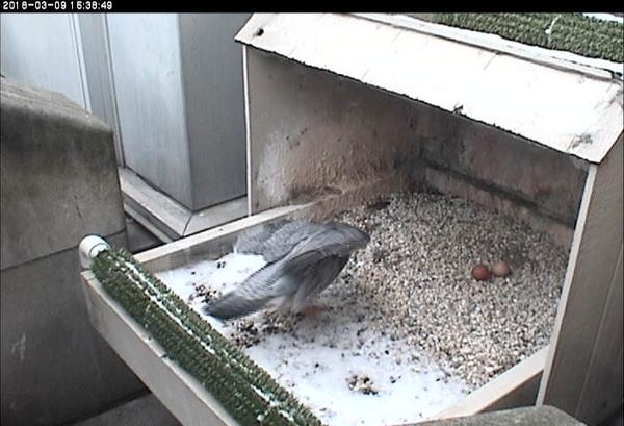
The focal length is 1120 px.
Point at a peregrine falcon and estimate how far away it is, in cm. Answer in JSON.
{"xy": [288, 266], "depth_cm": 230.3}
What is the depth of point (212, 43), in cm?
292.1
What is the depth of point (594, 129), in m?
1.925
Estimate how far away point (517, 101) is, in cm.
202.4
